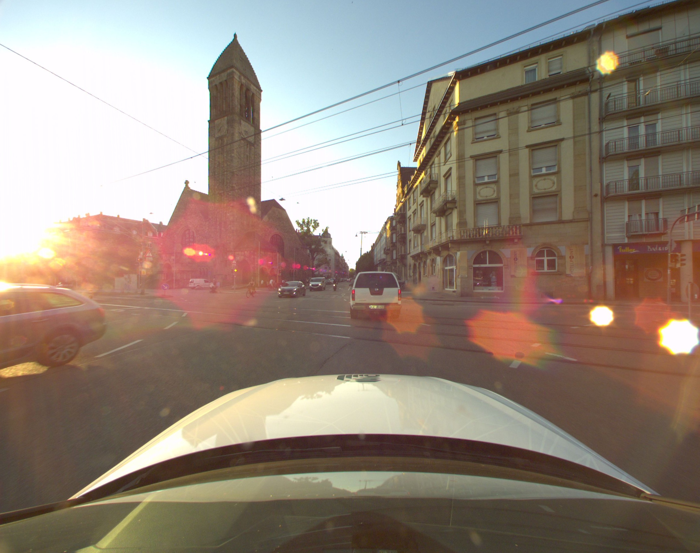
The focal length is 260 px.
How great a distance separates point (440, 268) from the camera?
26988 millimetres

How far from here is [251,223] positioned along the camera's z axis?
52918 mm

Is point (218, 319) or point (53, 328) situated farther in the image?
point (218, 319)

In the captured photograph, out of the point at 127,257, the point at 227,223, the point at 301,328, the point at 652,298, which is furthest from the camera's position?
the point at 127,257

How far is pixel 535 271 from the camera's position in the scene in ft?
64.6

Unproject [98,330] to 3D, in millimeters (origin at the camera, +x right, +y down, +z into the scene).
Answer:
(-5354, 1136, 5462)

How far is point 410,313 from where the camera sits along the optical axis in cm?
1180

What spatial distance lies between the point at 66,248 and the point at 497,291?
111135 mm

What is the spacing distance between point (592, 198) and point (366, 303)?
19.7m

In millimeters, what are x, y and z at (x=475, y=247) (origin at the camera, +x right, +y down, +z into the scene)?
(9860, -2202, 21469)

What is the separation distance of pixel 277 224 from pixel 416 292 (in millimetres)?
44038

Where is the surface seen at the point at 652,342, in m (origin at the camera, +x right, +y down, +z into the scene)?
(6.93, 1.56, 6.11)

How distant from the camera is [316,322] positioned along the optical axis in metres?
9.27

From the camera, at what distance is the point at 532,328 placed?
7.88 metres

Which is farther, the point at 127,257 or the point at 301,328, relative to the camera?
the point at 127,257

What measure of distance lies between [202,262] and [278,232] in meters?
17.7

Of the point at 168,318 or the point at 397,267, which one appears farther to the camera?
the point at 397,267

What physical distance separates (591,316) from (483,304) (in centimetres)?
702

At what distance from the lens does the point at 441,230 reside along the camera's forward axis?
2679 cm

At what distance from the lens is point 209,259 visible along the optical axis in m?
51.1

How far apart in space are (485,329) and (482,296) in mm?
14965

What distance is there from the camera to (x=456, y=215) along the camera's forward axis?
23.0m

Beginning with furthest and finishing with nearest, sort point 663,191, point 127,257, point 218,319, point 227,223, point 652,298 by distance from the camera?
point 127,257
point 227,223
point 652,298
point 663,191
point 218,319
